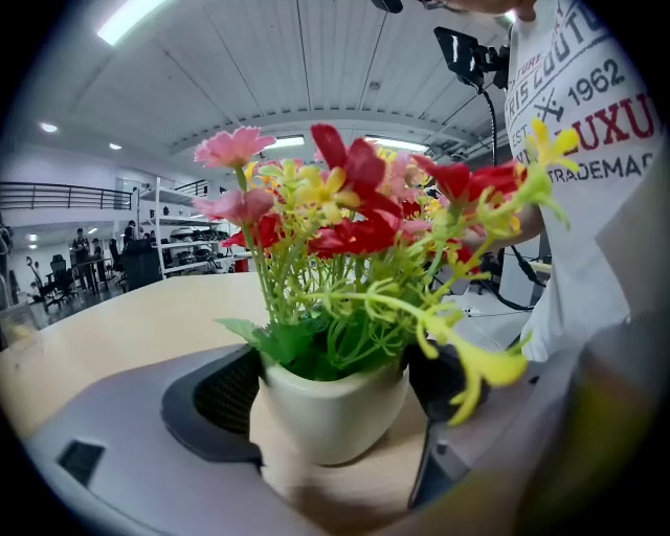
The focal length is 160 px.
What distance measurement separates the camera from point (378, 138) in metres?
2.11

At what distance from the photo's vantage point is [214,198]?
3.25m

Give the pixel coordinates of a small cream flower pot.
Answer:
(332,410)
